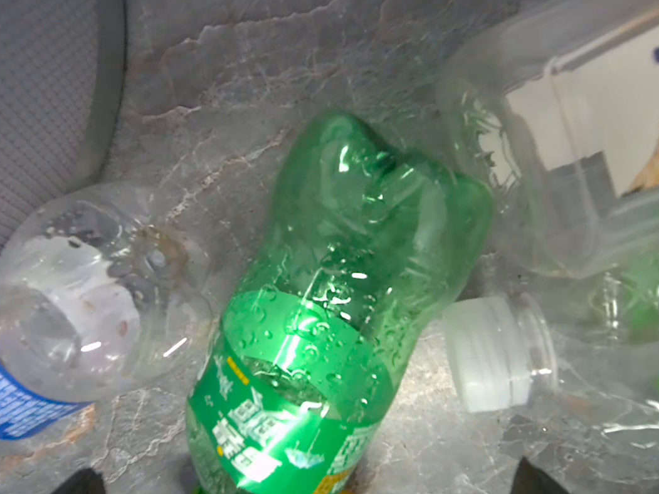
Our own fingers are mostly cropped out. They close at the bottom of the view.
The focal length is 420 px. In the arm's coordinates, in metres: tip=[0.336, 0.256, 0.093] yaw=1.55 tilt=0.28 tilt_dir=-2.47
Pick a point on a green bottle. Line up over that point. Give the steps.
Green bottle: pixel (325, 312)
Going straight down, the gripper lands at: (317, 429)
Offset right in the image ≈ 0.001 m
Offset up in the image ≈ 0.029 m
Image right, in the arm's axes = (cos(yaw), sin(yaw)) = (cos(1.55), sin(1.55)) = (0.021, 1.000)
Image up, in the arm's axes = (-sin(yaw), cos(yaw)) = (-1.000, 0.021)
Move = offset right × image right + offset up × image up = 0.001 × (0.021, 1.000) + 0.029 × (-1.000, 0.021) = (-0.029, 0.002) m
New position = tip + move = (0.336, 0.256) + (-0.029, 0.002) = (0.307, 0.258) m
Length of the move = √((-0.029)² + 0.002²) = 0.029 m
Lined up already (within 0.02 m)? 0.029 ≥ 0.02, so no
